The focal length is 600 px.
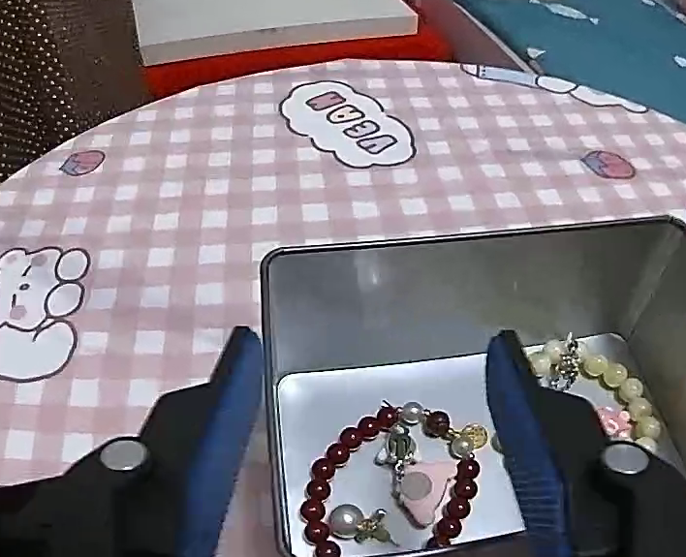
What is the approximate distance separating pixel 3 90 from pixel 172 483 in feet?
2.22

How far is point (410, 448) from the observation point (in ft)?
0.65

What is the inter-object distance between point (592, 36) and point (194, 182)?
1.07 meters

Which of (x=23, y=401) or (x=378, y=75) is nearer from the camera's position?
(x=23, y=401)

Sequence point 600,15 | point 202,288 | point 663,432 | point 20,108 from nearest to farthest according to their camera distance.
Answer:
point 663,432, point 202,288, point 20,108, point 600,15

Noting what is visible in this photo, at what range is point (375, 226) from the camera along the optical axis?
0.28m

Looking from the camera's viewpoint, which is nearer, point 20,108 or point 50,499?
point 50,499

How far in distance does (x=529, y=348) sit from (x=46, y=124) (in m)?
0.64

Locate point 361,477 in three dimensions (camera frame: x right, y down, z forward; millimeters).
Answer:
(6, 67, 193)

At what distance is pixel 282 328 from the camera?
0.20 m

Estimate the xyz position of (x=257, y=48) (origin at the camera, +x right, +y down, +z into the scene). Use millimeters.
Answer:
(-180, -464, 1145)

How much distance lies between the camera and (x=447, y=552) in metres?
0.11

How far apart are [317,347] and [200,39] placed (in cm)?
106.7

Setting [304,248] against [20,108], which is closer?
[304,248]

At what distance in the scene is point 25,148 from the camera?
25.38 inches

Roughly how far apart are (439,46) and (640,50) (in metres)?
0.44

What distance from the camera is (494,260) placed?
186mm

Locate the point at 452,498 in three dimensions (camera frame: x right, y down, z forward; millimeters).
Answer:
(35, 73, 185)

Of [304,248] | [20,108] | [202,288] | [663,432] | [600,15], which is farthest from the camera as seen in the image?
[600,15]

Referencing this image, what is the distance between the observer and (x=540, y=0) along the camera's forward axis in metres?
1.18

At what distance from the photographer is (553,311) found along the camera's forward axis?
8.34 inches

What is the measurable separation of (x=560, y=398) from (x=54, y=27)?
707mm

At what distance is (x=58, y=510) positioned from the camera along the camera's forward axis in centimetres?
6.9
